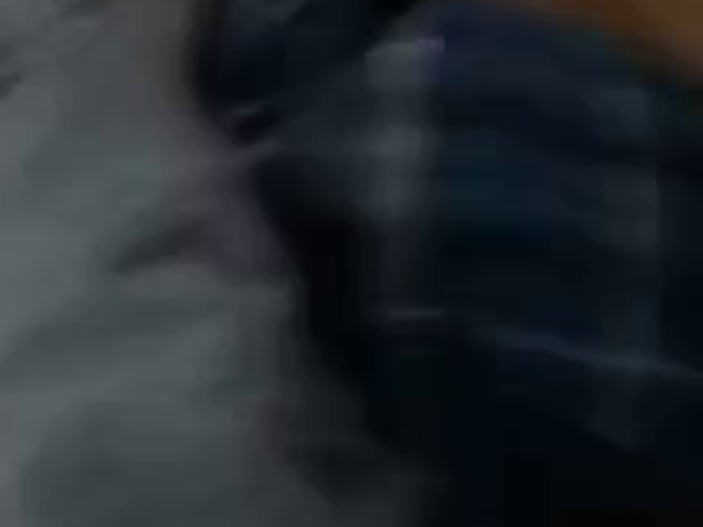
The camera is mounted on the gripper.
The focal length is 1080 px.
Q: distance between the point at (389, 154) and the point at (419, 369), in cm?
=> 2.5 cm or so.
If I drew a straight line from the point at (41, 273) to the point at (608, 207), how long would it be, in cm?
=> 6.7 cm
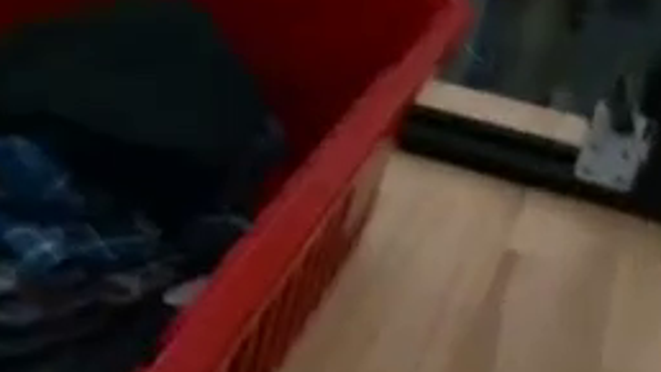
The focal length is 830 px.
Q: distance between the point at (6, 275) and the point at (226, 168), in cm?
=> 13.7 cm or so.
If I drew a straight line from the point at (188, 227) to the point at (359, 250), how long would it be, in cm?
=> 21.8 cm
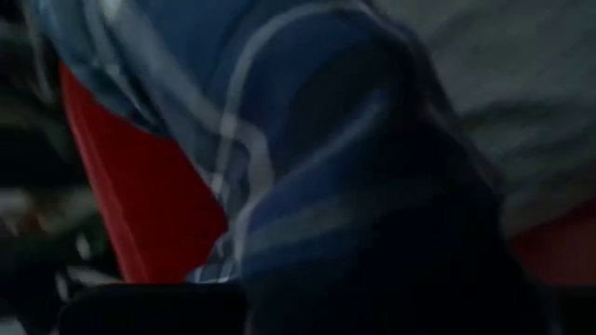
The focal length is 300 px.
Q: distance between the point at (143, 261) and the point at (189, 234), in cm?
=> 3.6 cm or so.
If I drew a straight line from the point at (163, 202) to the point at (131, 145), how long would it be, in cm?
=> 8.3 cm
